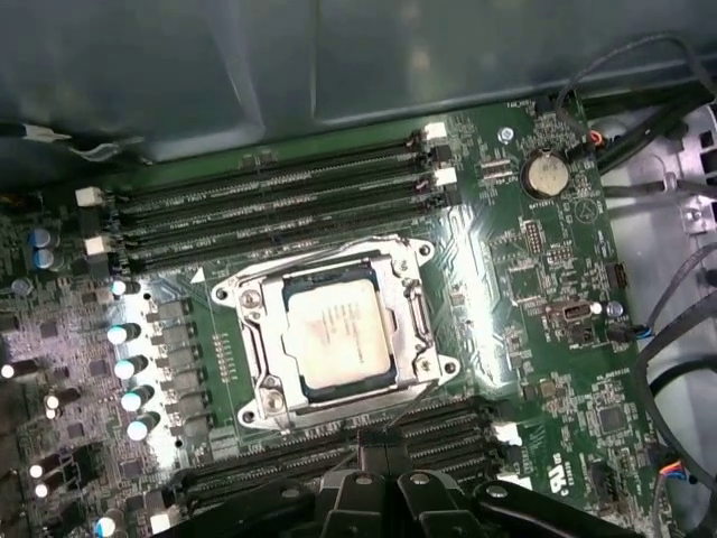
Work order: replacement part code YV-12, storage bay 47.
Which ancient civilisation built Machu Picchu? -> The Inca
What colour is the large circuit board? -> The circuit board is green.
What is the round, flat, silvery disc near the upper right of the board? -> A coin cell battery
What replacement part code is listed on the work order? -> YV-12
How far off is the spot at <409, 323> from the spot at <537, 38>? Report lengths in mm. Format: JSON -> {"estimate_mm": 122}
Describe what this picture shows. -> A dark gripper reaches over a computer motherboard inside a metal case, with a processor in its socket, memory slots on either side and cables along the right.
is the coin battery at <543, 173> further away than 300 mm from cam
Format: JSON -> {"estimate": false}
